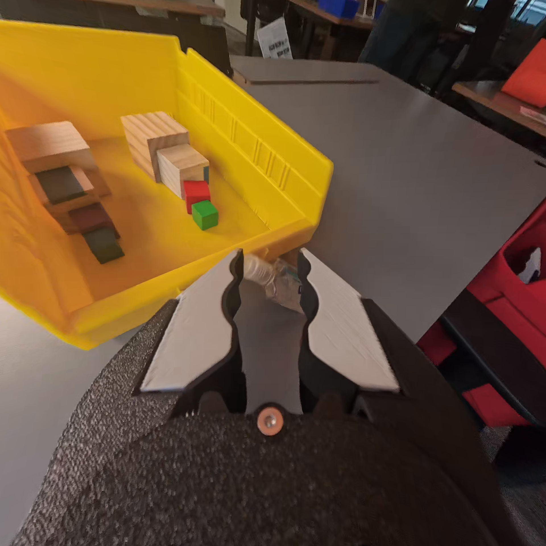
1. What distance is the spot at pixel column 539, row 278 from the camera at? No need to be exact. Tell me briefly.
It's roughly 0.6 metres from the lens.
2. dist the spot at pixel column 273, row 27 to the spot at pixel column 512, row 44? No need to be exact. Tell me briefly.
Best guess: 3.3 metres.
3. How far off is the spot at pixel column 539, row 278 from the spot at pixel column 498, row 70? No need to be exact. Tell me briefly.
Looks like 2.5 metres.
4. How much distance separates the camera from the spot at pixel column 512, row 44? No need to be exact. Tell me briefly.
Estimated at 3.0 metres.
